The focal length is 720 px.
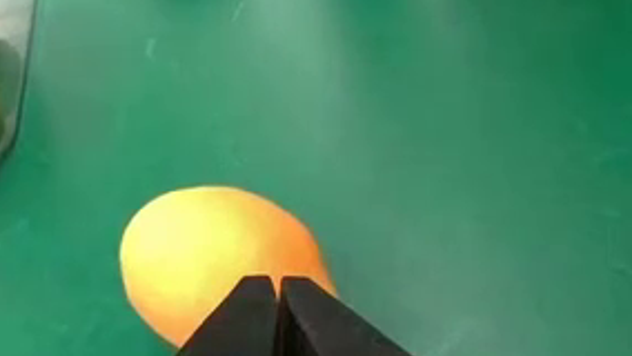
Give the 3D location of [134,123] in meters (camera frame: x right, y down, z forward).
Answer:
(-0.089, -0.027, 0.346)

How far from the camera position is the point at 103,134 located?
34.4cm

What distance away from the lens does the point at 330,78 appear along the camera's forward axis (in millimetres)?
338

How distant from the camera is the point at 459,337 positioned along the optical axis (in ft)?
0.819

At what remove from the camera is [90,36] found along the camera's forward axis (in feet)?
1.302

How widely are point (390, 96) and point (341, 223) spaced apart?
69 mm

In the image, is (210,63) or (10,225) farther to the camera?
(210,63)

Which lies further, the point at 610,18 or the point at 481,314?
the point at 610,18

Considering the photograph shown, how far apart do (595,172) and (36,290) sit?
226 mm

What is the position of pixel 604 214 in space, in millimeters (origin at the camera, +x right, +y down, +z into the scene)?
(100, 13, 269)

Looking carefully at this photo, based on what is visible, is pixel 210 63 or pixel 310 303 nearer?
pixel 310 303

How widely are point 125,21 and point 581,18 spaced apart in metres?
0.233

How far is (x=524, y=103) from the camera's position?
30.8 cm

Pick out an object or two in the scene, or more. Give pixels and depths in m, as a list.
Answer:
- lemon (212, 256): 0.224 m

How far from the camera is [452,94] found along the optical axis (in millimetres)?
318

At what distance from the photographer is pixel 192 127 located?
336 millimetres

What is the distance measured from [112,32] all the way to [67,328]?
0.185m

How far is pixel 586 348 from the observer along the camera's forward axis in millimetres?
241
